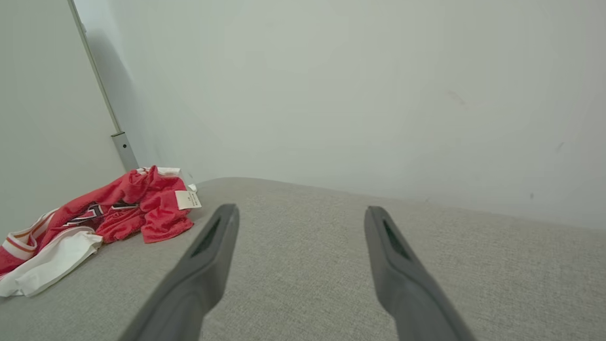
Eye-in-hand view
the camera and pixel (47, 340) more than 54 cm apart?
nope
Can you see whether pixel (282, 280) or pixel (177, 94) is farther from the camera?
pixel (177, 94)
What distance separates pixel (282, 308) from the camera?
~25.0 cm
